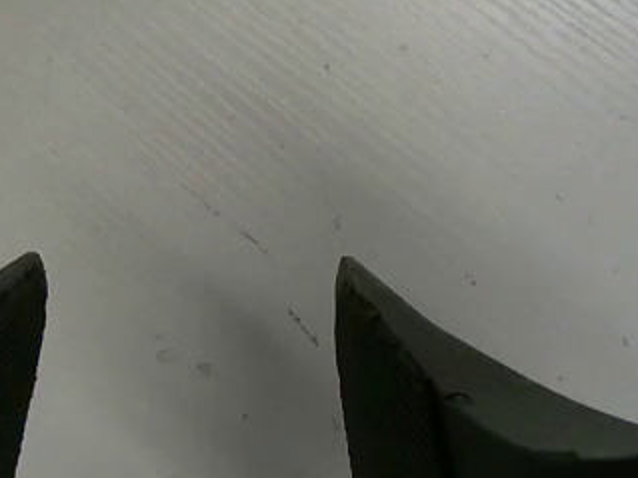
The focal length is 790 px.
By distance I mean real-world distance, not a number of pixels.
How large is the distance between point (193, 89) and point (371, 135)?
0.061m

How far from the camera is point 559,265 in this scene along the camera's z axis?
257 mm

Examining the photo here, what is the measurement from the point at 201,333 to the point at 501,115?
0.413ft

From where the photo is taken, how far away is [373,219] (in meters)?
0.261

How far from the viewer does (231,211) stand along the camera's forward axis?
267mm

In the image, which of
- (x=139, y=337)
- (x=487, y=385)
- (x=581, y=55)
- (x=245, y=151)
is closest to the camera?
(x=487, y=385)

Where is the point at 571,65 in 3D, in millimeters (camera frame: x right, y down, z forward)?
(75, -52, 242)

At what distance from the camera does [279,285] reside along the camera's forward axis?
0.890 ft

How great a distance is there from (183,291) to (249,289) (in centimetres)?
2.4

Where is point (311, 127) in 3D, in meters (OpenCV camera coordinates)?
(-0.003, -0.037, 0.257)

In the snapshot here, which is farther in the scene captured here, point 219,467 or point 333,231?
point 219,467

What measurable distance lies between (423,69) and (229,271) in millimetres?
94

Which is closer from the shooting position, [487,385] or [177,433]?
[487,385]

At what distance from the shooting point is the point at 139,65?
0.259 metres

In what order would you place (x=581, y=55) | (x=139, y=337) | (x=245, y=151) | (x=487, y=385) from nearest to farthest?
(x=487, y=385) < (x=581, y=55) < (x=245, y=151) < (x=139, y=337)

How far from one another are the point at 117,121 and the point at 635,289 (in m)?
0.176

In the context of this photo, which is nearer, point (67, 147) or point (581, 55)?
point (581, 55)

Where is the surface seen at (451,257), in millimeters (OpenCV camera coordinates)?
(42, 5, 261)

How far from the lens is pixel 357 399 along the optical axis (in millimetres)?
125

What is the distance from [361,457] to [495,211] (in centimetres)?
14.5

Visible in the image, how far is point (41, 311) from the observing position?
0.143m

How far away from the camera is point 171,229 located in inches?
10.71

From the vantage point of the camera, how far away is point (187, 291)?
277mm
